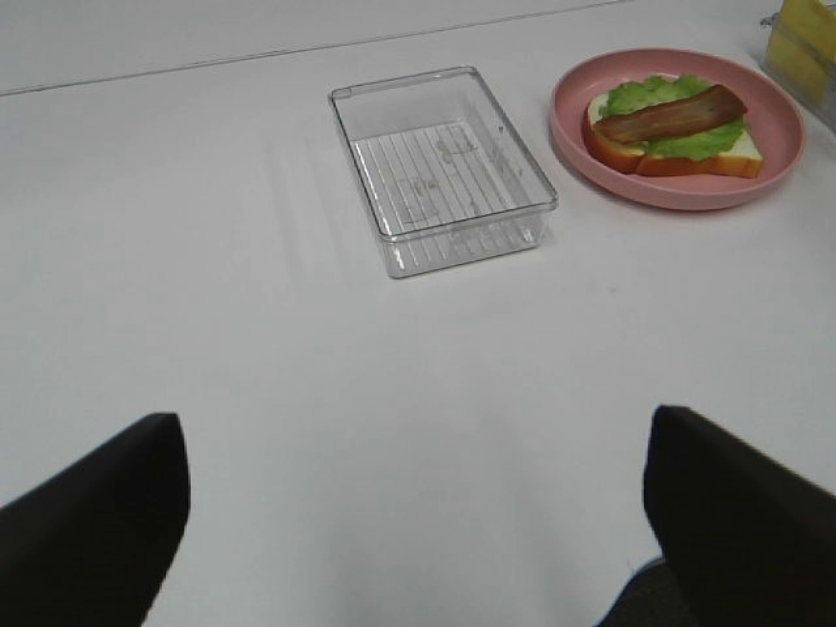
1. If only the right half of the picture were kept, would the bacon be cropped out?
no
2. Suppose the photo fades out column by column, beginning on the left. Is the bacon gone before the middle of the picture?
no
